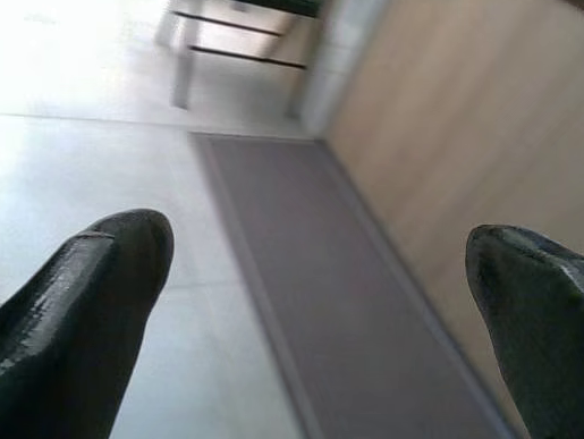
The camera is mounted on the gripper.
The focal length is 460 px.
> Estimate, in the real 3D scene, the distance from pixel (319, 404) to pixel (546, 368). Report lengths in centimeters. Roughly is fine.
Approximately 92cm.
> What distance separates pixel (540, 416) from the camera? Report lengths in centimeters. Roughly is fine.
8cm.
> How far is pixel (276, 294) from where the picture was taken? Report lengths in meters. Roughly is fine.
1.09m or so.
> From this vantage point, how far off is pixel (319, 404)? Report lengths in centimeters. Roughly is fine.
Looks like 93cm.
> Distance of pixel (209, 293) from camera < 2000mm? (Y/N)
Y
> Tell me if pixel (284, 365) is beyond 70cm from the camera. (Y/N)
Y
